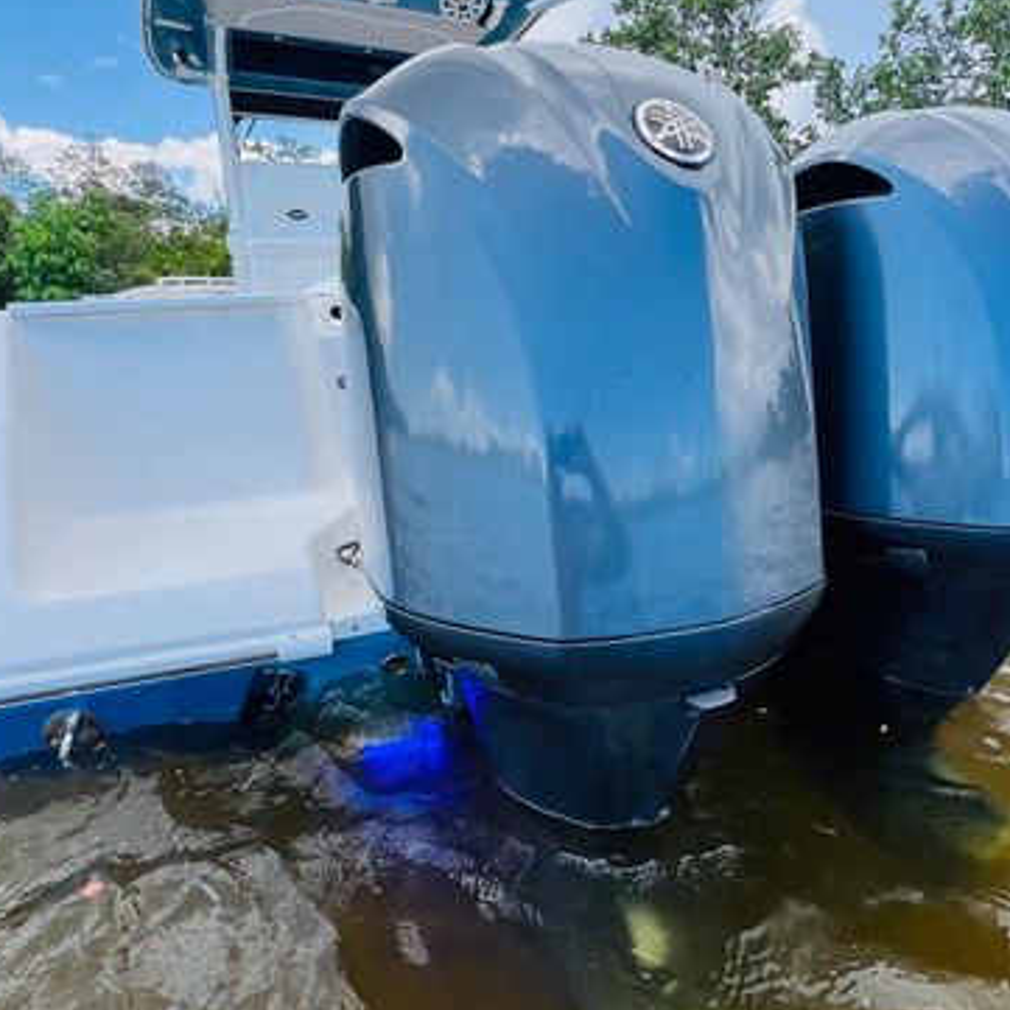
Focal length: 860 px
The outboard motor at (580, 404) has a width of 57.4cm.
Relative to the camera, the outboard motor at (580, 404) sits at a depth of 111.4cm.
